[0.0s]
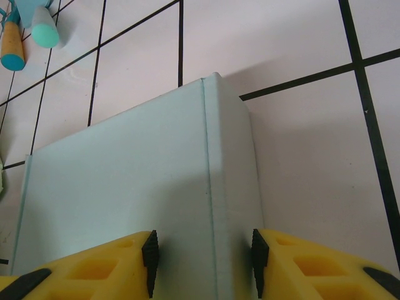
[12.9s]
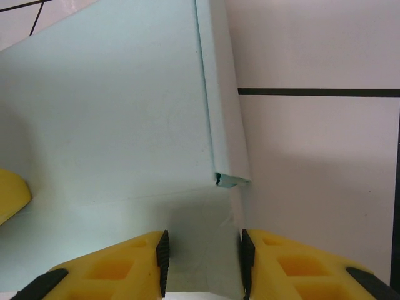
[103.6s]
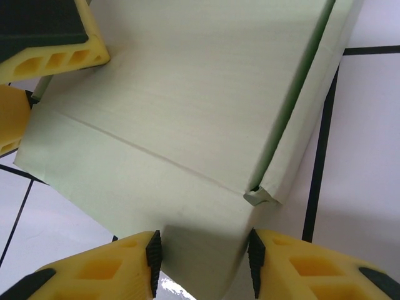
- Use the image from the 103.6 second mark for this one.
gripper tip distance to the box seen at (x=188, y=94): 6.1 centimetres
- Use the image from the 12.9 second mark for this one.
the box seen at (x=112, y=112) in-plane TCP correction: 4.4 centimetres left, then 3.7 centimetres up
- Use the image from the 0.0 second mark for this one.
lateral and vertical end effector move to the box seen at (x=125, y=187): 3.6 centimetres left, then 0.8 centimetres up
